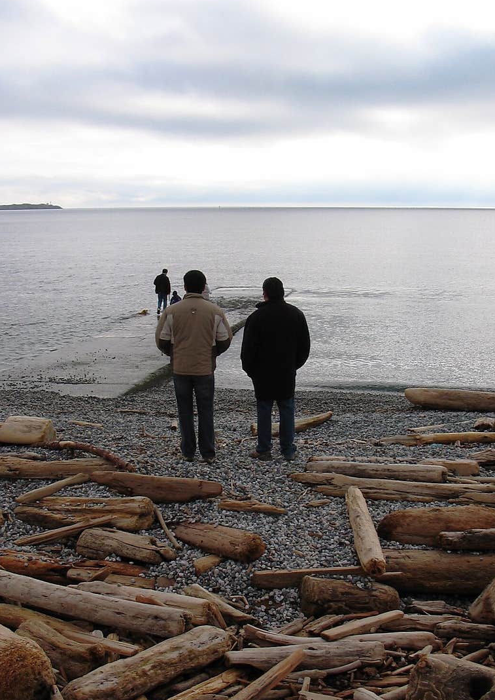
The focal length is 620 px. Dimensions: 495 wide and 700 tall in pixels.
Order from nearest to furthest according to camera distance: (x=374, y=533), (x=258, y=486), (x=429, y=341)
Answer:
(x=374, y=533) → (x=258, y=486) → (x=429, y=341)

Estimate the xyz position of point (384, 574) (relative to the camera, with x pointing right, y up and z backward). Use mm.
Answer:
(1287, -2102, -5773)

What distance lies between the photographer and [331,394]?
62.5 ft

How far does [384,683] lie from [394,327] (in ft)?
99.3

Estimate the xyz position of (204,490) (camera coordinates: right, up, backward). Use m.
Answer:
(-0.54, -1.75, -7.70)

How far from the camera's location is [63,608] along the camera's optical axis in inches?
202

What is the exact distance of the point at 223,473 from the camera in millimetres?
8682

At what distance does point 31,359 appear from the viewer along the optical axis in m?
25.5

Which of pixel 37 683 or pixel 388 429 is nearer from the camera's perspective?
pixel 37 683

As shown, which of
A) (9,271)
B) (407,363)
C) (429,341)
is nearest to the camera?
(407,363)

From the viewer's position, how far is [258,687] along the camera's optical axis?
4.21 meters

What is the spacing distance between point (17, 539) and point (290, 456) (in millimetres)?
4196

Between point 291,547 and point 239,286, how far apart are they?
47161mm

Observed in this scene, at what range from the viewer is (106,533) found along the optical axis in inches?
258

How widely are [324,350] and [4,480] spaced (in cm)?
1966

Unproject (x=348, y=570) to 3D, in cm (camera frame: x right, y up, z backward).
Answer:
(94, -205, -575)

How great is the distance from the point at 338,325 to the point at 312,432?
73.8 ft

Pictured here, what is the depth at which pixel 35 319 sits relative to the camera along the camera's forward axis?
37813mm

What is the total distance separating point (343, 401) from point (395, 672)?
1334 centimetres

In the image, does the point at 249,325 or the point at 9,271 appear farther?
the point at 9,271

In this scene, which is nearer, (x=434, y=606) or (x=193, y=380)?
(x=434, y=606)

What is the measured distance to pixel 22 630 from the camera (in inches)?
190

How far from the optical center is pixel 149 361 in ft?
74.7
